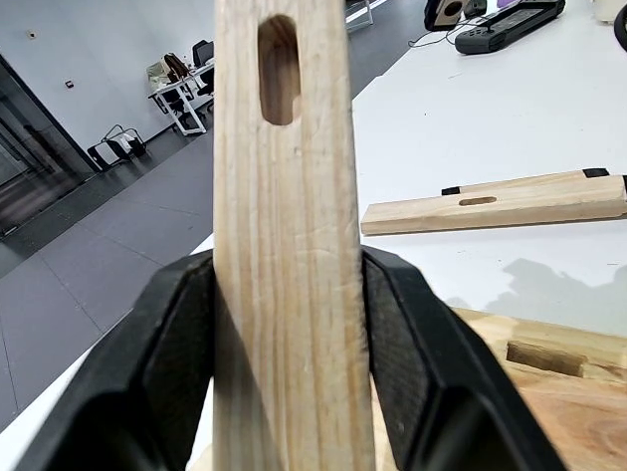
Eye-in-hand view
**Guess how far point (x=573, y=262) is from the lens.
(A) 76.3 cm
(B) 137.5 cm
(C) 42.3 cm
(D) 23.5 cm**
(D) 23.5 cm

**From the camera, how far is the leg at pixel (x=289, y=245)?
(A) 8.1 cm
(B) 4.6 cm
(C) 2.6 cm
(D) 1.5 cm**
(A) 8.1 cm

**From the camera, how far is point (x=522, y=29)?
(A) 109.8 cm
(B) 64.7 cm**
(B) 64.7 cm

